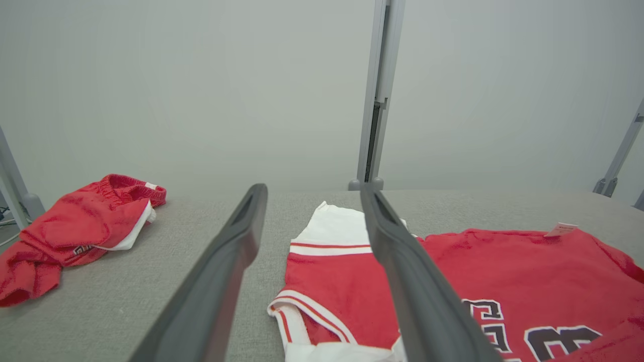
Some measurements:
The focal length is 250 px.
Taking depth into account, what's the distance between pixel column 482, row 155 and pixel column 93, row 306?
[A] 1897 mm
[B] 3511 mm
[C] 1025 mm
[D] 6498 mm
[C]
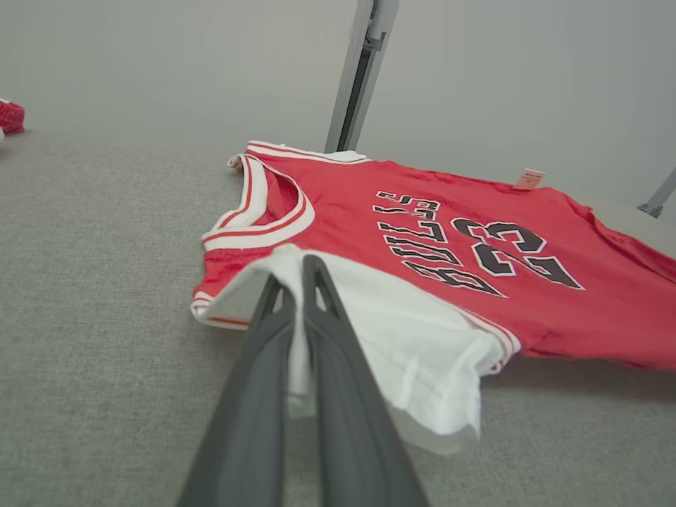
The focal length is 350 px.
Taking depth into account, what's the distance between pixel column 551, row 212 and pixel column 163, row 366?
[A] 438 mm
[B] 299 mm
[A]
